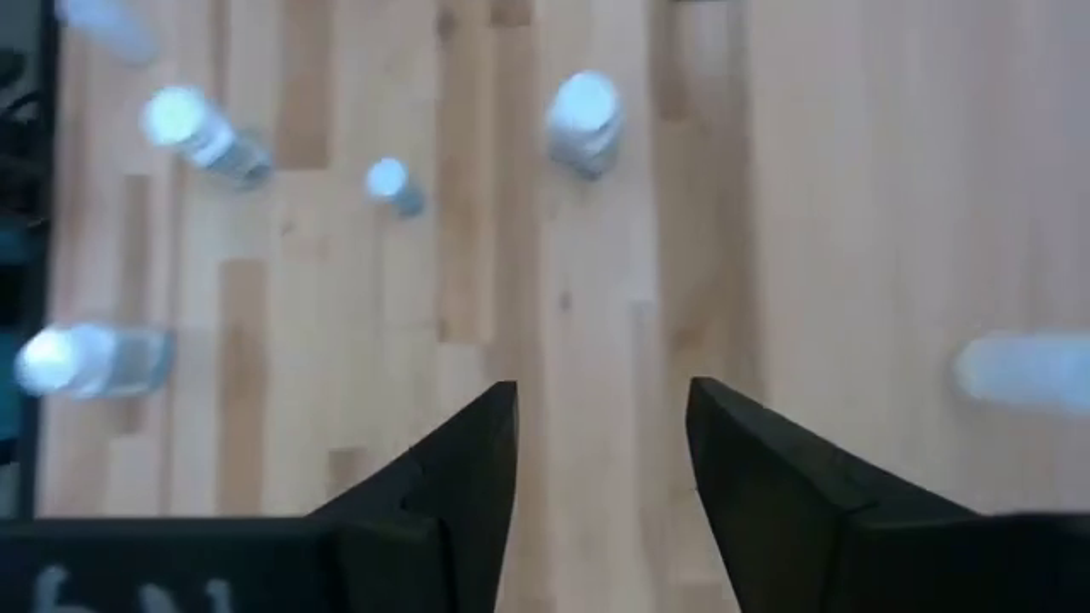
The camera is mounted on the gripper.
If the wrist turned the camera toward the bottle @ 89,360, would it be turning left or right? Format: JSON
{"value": "left"}
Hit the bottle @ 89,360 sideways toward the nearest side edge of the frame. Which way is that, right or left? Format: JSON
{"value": "left"}
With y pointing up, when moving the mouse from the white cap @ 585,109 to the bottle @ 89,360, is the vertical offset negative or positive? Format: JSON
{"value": "negative"}
